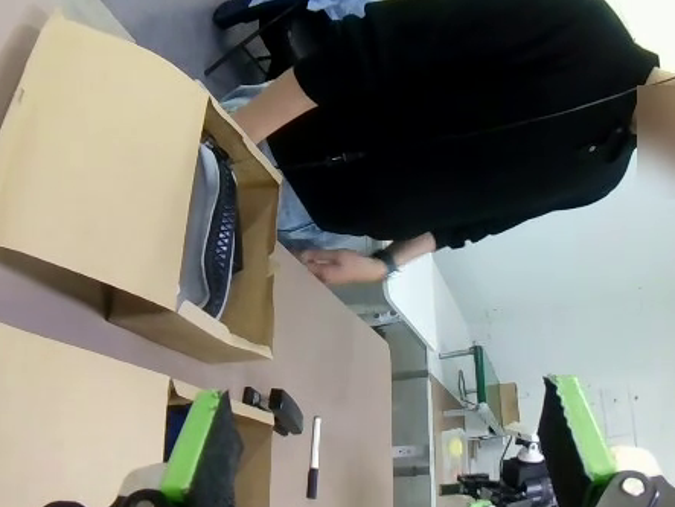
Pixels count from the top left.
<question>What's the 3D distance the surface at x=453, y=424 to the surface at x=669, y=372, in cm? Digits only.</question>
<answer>196.6</answer>
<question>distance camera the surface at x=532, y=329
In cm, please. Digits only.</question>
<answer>389.2</answer>
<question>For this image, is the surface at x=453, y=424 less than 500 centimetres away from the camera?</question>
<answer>Yes</answer>
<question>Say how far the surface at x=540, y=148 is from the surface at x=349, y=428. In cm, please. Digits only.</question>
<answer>61.3</answer>
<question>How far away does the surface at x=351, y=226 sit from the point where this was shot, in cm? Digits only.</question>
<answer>97.7</answer>
